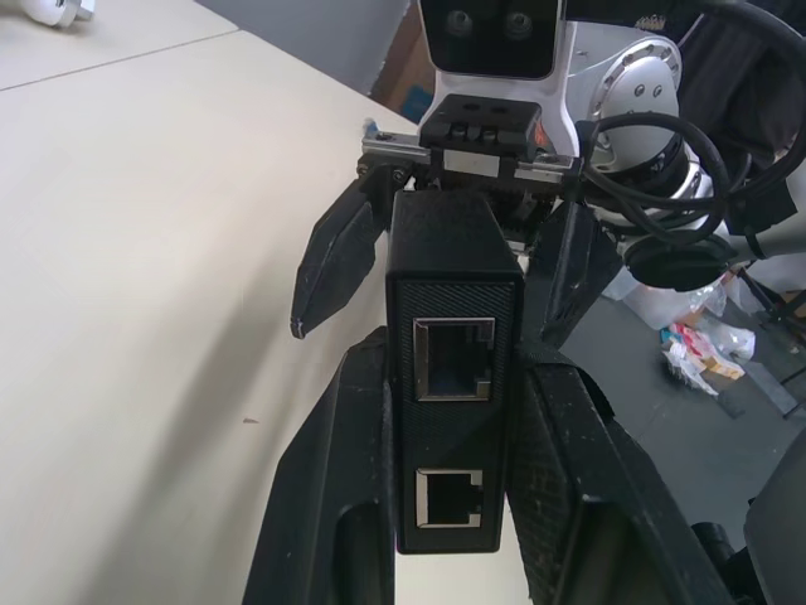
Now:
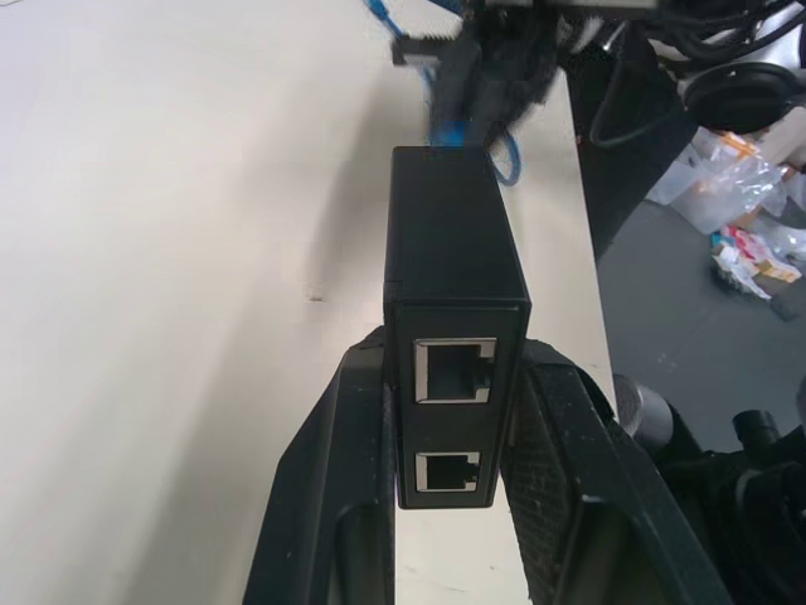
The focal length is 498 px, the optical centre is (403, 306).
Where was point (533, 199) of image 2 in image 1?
hidden
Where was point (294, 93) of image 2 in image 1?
[259, 206]
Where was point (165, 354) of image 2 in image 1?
[90, 502]
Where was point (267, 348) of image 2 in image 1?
[205, 491]
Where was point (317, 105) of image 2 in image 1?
[282, 218]
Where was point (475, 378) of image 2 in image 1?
on the gripper
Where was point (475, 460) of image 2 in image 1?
on the gripper
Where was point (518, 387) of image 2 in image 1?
on the gripper
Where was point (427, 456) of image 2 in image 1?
on the gripper
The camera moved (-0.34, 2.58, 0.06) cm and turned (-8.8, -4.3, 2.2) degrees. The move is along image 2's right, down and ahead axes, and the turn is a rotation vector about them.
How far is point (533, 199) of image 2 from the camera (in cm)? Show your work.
Match in image 1: hidden, so can't triangulate
Estimated depth ≈ 33.8 cm
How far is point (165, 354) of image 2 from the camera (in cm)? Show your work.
Match in image 1: (90, 502)
Lens distortion: small
Corrected for the turn = (90, 502) rotated by (8.8, 4.3, -2.2) degrees = (158, 422)
Disparity in y = 422 − 354 = 68 px
Pixels from centre = 422 − 306 = 116 px
Depth = (focal length × move down − pixels from centre × move ahead) / disparity = (498 × 2.58 − 116 × 0.06) / 68 = (1284.84 − 6.96) / 68 = 1277.88 / 68 = 18.8 cm
